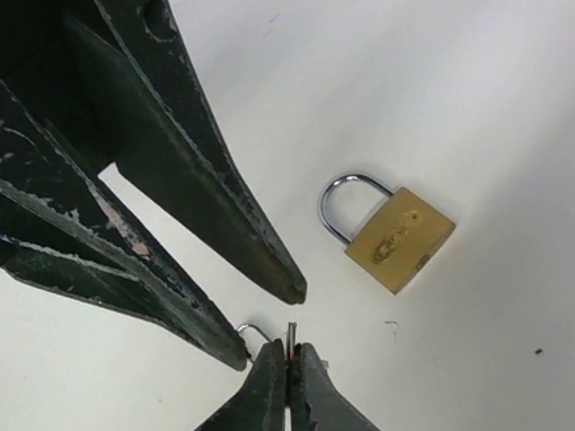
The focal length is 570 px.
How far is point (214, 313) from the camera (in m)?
0.146
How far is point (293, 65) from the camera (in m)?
0.504
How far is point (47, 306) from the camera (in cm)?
51.1
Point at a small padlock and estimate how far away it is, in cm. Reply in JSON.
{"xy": [403, 234], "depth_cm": 41.5}
